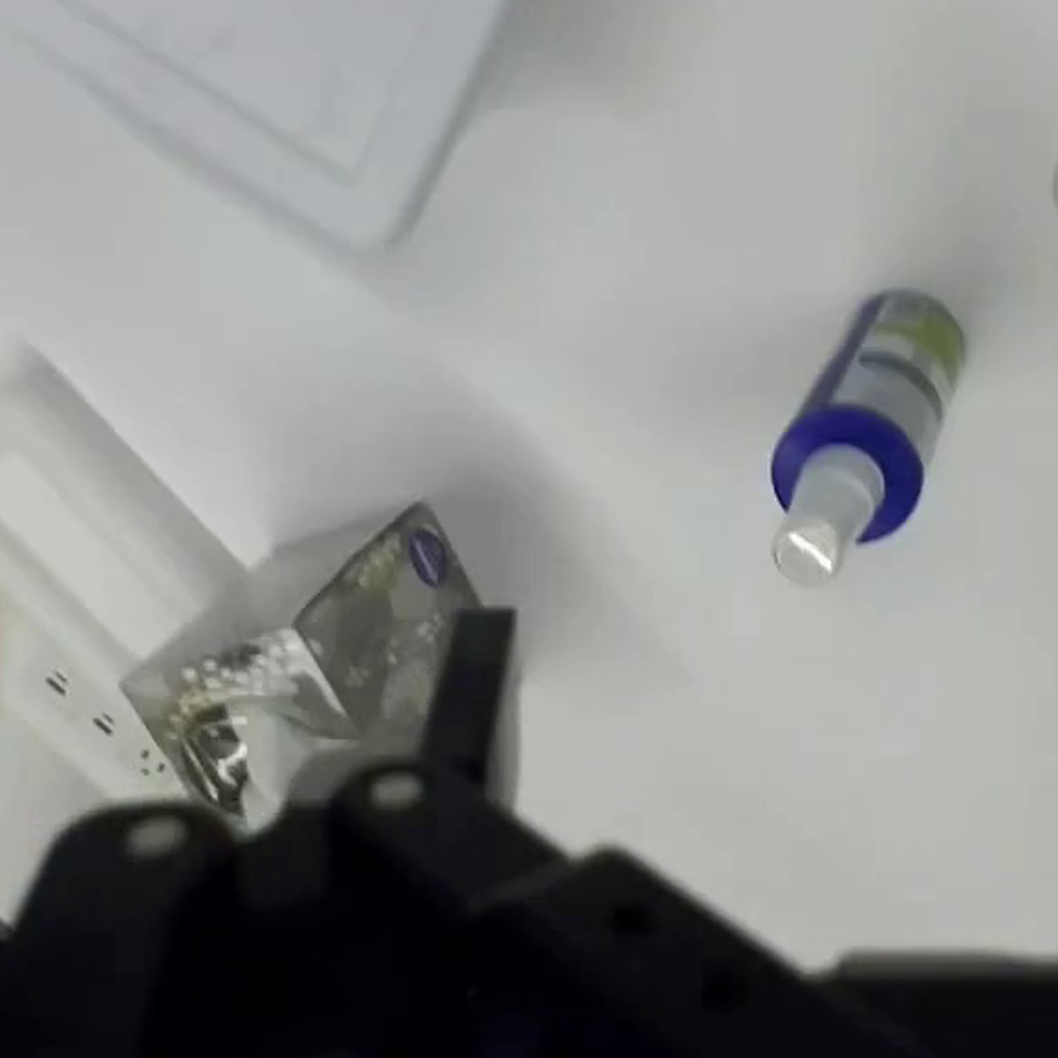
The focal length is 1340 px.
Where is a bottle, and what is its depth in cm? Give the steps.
Location: (874, 409)
Edge pixels: (804, 403), (925, 476)
Span in pixels = √((925 − 804)² + (476 − 403)²) = 141 px
Physical span ≈ 4.7 cm
Depth = focal length × physical span ÷ span in pixels = 1340 × 4.7 ÷ 141 = 44.7 cm
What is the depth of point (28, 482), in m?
0.711
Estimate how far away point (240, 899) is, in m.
0.109
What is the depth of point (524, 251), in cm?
60.5
